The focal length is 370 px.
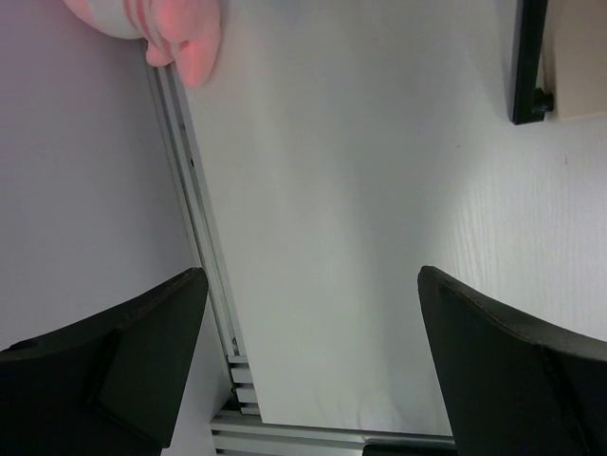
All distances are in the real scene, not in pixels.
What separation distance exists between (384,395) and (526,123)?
1.008 feet

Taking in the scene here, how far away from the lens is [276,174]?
1.284ft

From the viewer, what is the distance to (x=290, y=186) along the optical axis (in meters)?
0.389

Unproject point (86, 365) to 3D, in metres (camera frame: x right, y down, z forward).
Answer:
(-0.044, 0.027, 0.072)

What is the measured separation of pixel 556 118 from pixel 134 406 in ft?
1.092

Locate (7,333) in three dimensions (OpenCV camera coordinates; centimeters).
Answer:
(-23.7, 8.3, 28.8)

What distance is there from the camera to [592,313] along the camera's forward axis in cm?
32.4

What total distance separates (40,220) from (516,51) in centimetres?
41.6

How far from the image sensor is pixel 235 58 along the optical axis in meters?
0.377

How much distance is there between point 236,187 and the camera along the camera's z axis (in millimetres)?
410

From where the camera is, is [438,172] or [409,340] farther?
[409,340]

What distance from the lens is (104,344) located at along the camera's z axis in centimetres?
7.8

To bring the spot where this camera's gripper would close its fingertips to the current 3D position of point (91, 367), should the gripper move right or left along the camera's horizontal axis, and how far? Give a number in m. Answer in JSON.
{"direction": "left", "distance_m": 0.045}

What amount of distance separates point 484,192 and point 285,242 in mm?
203

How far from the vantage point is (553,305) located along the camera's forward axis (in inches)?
13.11

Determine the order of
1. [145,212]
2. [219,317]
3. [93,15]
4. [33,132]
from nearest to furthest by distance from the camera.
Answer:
[33,132] < [93,15] < [145,212] < [219,317]

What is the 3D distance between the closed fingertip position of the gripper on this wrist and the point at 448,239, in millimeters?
241

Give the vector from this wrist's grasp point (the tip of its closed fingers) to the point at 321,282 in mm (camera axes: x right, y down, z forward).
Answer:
(14, 39, 253)

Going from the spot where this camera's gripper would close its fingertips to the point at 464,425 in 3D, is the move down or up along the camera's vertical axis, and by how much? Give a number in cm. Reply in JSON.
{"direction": "down", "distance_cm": 3.7}

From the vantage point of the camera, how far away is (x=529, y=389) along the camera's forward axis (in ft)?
0.237

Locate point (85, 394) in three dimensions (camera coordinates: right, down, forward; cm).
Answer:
(-4.4, 3.2, 7.2)

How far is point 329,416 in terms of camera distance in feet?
1.438

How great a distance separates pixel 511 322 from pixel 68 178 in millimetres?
387

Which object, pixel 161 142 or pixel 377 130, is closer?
pixel 377 130

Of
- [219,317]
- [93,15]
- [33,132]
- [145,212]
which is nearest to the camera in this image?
[33,132]

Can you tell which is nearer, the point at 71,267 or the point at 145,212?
the point at 71,267

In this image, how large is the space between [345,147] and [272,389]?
0.303m
